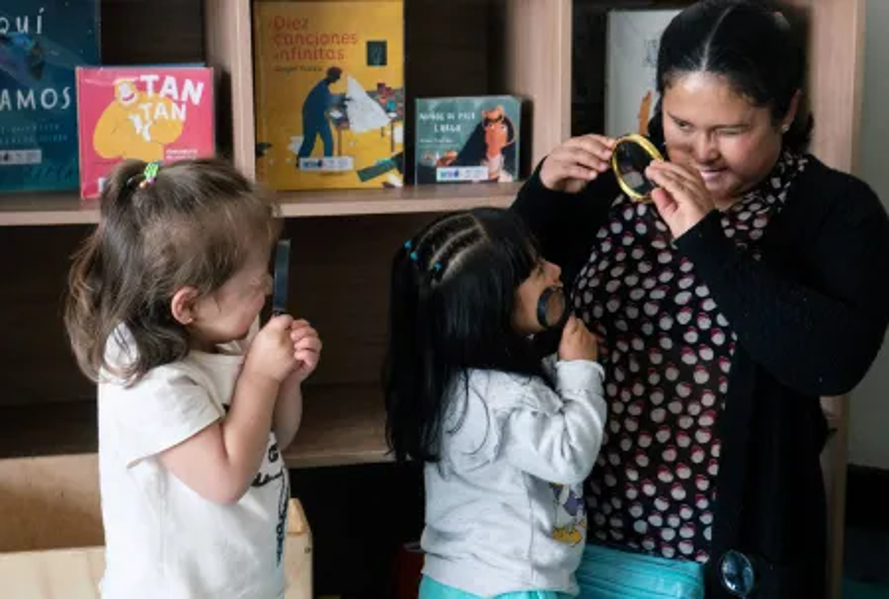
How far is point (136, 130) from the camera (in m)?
1.906
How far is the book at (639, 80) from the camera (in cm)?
210.4
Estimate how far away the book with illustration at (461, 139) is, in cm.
208.8
